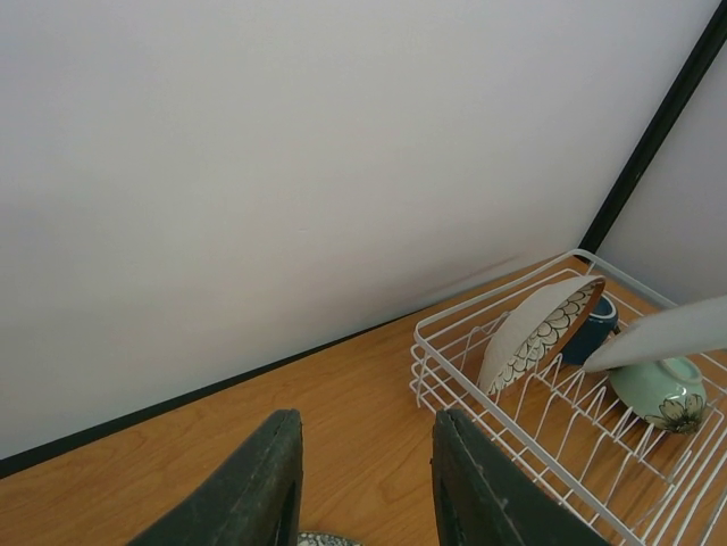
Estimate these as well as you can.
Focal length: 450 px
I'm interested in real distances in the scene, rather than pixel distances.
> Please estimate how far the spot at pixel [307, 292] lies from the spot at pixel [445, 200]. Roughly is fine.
Around 219 mm.
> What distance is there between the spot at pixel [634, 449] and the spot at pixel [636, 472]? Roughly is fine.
About 35 mm apart.
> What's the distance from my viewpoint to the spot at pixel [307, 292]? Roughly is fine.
539 mm.
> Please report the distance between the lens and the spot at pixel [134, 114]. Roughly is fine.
Depth: 312 mm.
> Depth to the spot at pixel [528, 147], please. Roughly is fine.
Roughly 628 mm from the viewpoint.
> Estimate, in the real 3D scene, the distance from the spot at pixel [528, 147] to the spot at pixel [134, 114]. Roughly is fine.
Best guess: 513 mm.
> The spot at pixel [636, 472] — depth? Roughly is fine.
538 mm or so.
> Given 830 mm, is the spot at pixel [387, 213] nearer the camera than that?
Yes
